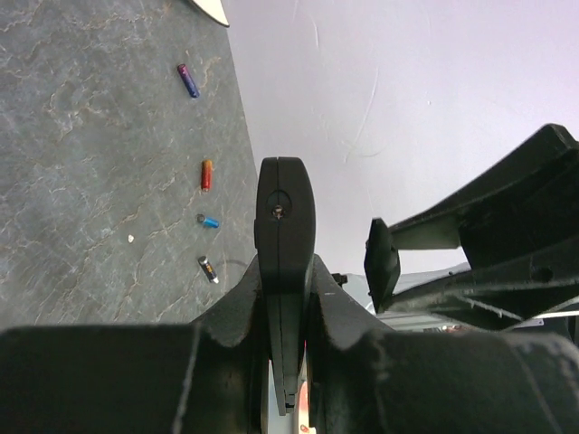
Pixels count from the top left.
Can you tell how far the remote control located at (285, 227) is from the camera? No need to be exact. Around 3 inches
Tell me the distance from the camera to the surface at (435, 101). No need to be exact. Around 28 inches
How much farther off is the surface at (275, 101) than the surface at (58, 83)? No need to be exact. Around 19 inches
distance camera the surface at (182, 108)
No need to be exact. Around 17 inches
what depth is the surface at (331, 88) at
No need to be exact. Around 28 inches
